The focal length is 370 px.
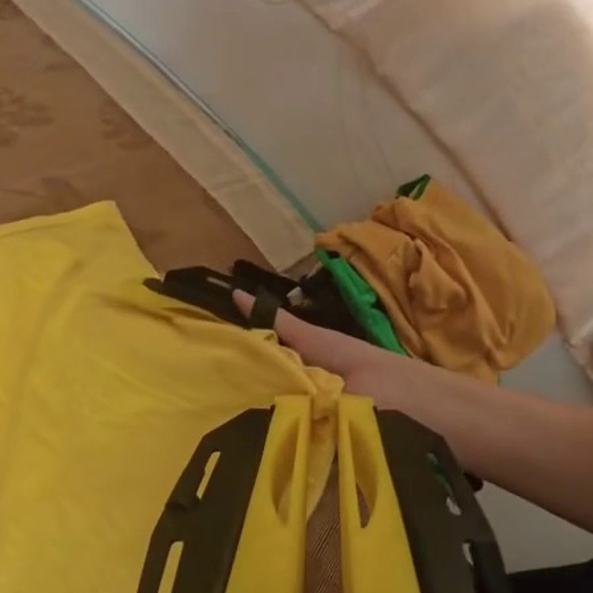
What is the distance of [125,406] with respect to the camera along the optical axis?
0.282m

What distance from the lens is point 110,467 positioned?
0.253 m

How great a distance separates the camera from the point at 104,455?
0.256 meters

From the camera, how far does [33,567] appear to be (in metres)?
0.177

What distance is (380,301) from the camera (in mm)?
422

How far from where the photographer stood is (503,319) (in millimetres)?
465

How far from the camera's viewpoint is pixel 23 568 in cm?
17.2

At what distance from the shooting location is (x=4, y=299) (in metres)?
0.279
